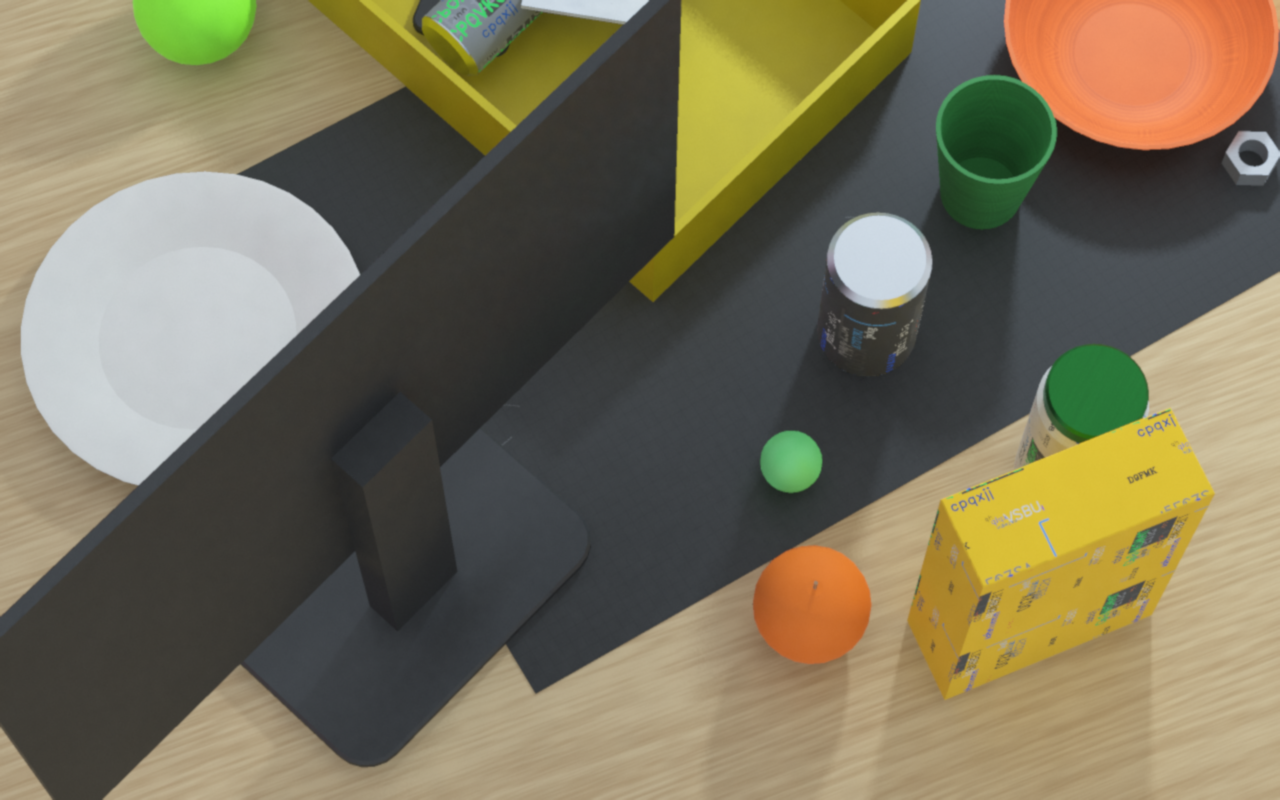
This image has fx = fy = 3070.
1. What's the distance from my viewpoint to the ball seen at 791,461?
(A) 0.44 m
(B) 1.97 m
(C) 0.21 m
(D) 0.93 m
B
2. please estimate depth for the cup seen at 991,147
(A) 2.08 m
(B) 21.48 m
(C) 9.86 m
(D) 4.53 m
A
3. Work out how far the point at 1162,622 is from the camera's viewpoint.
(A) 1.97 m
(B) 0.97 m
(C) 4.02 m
A
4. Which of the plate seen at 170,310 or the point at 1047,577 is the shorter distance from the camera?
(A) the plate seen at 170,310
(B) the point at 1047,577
B
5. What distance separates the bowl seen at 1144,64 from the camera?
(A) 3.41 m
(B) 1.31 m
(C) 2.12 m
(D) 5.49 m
C
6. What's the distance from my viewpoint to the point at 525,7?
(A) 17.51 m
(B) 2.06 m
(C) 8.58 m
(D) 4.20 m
B
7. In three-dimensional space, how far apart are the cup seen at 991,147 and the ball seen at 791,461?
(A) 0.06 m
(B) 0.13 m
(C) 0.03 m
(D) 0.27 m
D
